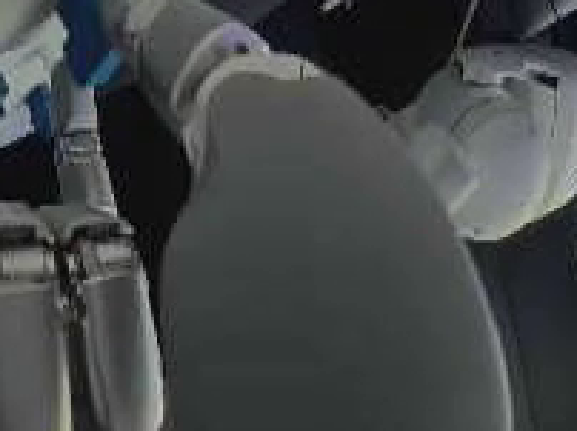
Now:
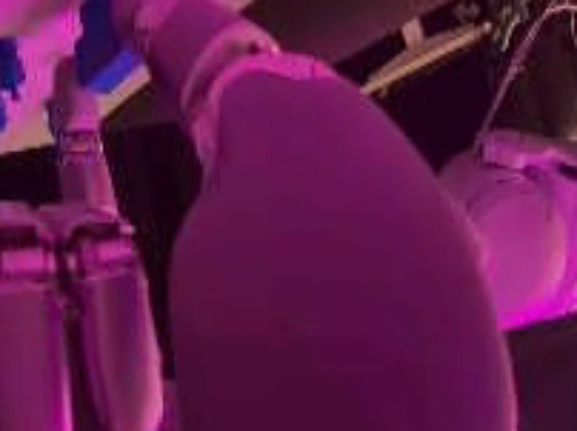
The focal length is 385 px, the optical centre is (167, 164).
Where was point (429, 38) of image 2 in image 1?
out of view
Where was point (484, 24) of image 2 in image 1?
out of view
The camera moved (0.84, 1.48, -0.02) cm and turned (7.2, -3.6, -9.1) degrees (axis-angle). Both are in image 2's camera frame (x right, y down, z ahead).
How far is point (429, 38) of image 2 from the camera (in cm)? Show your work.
Match in image 1: out of view, so can't triangulate
Depth ≈ 118.1 cm
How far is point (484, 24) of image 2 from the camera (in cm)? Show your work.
Match in image 1: out of view, so can't triangulate
Depth ≈ 102.2 cm
